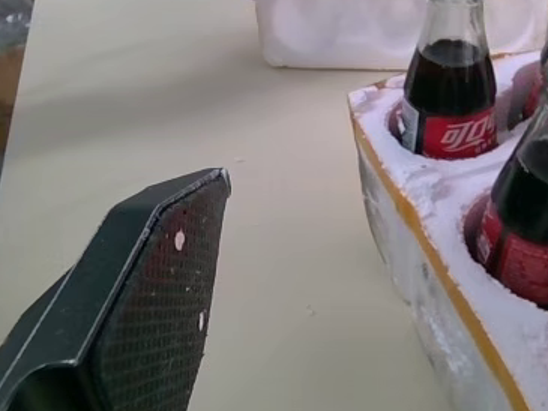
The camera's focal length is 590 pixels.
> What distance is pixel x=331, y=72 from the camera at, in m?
0.550 meters
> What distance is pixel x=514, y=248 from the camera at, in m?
0.230 meters
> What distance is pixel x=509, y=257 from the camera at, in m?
0.234 meters
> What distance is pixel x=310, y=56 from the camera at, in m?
0.519 meters
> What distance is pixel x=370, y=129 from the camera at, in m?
0.304 meters
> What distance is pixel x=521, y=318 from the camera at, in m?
0.212 meters
